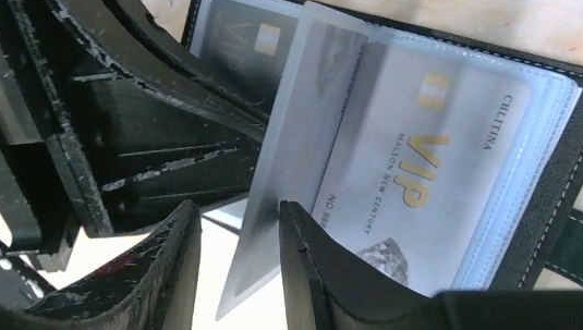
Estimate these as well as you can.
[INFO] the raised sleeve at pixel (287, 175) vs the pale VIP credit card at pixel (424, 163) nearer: the raised sleeve
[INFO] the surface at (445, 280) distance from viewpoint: 17.3 centimeters
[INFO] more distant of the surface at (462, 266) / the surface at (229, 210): the surface at (229, 210)
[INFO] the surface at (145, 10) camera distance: 15.3 centimeters
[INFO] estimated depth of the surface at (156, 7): 21.6 centimeters
